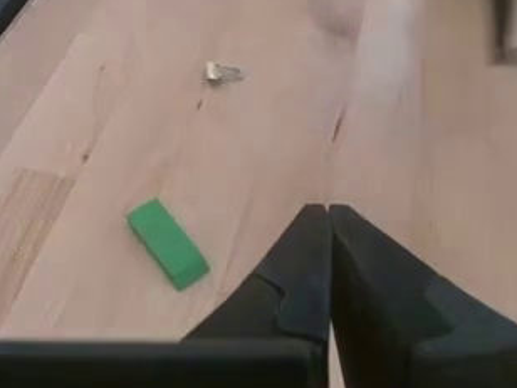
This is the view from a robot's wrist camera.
| breadth of the small green block | 20mm. |
| the small green block estimated length | 52mm. |
